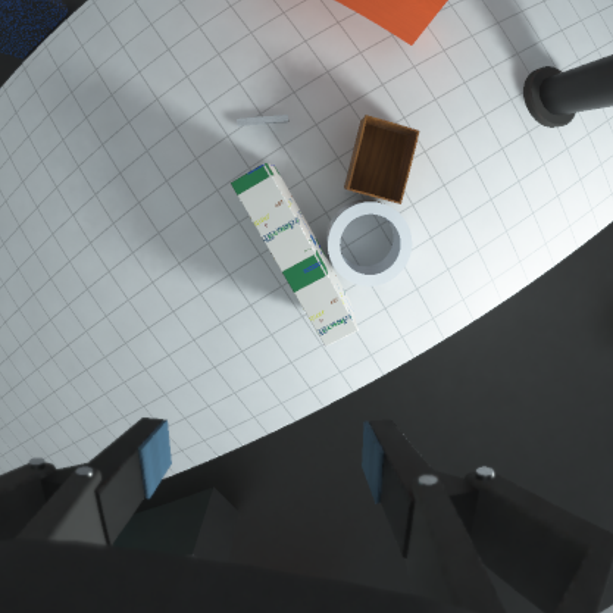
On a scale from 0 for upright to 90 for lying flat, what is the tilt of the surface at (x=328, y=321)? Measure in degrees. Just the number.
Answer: 90
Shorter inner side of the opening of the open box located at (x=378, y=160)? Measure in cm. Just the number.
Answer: 6.3
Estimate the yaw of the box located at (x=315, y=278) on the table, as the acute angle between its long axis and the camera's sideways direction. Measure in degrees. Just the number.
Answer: 61
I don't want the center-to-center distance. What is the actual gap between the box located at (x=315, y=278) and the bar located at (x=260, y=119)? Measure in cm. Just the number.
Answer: 5.6
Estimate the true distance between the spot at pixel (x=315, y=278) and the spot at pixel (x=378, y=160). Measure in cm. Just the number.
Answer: 18.8
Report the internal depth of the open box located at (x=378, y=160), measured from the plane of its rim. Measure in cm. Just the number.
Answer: 5.2
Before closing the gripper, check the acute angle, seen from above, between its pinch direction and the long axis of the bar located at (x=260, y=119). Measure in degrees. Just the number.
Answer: 3
